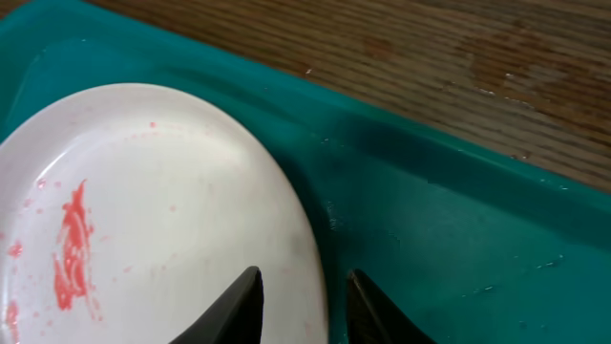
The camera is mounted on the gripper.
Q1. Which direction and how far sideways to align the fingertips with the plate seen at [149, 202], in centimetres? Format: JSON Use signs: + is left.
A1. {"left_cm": 7}

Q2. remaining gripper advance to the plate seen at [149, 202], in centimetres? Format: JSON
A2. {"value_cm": 6}

